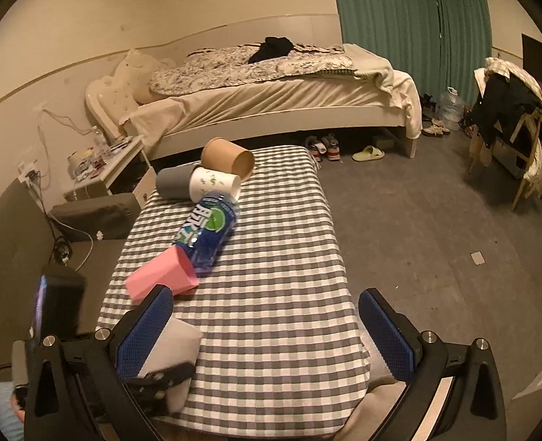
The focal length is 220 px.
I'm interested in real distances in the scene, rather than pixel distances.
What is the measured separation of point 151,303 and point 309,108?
4.191ft

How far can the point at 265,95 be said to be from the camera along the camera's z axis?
1.102 meters

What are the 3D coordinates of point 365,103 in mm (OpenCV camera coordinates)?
(559, -694, 1104)

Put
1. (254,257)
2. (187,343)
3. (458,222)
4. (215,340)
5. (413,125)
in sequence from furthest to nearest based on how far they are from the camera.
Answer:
(413,125)
(458,222)
(254,257)
(215,340)
(187,343)

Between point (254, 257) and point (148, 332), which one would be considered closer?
point (148, 332)

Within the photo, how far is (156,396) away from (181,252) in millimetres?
192

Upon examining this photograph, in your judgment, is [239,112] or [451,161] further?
[451,161]

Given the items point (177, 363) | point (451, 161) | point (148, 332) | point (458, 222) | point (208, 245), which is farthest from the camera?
point (451, 161)

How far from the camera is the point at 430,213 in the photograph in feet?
3.164

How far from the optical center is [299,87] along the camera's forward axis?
1.072 metres

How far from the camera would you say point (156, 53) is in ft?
5.581

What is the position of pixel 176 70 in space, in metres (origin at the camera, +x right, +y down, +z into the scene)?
(-0.702, -1.132, 1.289)

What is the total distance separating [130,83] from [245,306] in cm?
187.6

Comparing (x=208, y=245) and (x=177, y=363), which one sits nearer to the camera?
(x=177, y=363)

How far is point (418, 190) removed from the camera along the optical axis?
3.612 feet

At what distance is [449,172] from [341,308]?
156.9 cm

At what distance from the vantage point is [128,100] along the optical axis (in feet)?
4.046

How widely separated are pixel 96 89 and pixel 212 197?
148.0 cm

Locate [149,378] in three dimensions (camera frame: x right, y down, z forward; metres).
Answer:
(-0.092, 0.120, 0.120)

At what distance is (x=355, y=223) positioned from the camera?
101.3cm

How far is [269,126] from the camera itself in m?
1.211

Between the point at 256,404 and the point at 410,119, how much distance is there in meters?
1.529

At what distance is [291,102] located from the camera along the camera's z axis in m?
1.132
